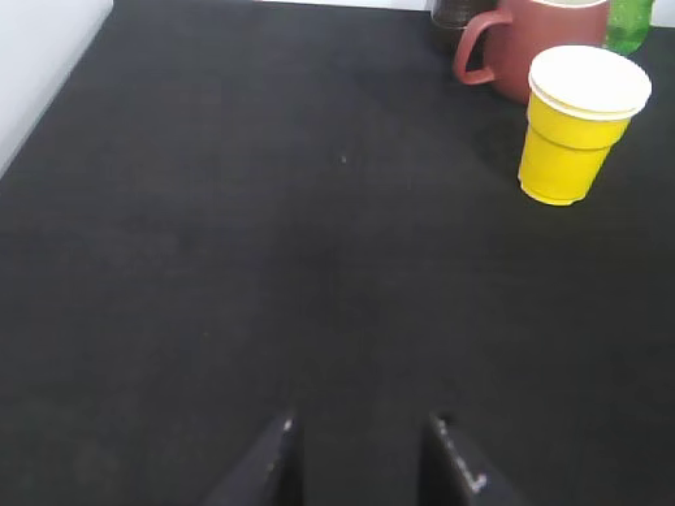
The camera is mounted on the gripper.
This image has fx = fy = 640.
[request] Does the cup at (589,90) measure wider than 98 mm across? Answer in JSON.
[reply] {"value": false}
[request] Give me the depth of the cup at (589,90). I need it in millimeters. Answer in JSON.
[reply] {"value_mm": 385}
